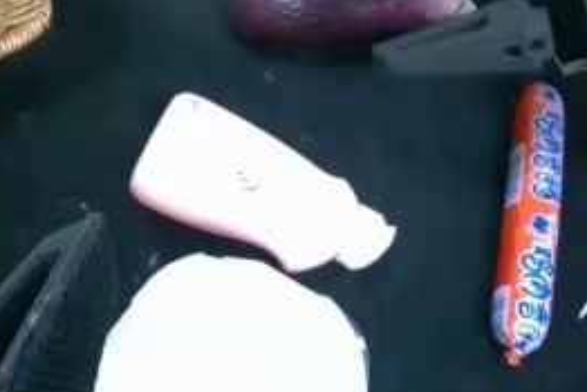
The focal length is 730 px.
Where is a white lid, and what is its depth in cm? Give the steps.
Position in the image: (373, 234)
Opposite edges: (356, 268), (380, 213)
Span in the image = √((380 − 356)² + (268 − 213)²) = 60 px
Actual span ≈ 2.8 cm
Distance from the camera = focal length × actual span ÷ span in the image = 730 × 2.8 ÷ 60 = 34.1 cm
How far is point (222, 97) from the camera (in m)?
0.350
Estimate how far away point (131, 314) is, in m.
0.258
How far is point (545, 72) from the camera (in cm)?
45.5
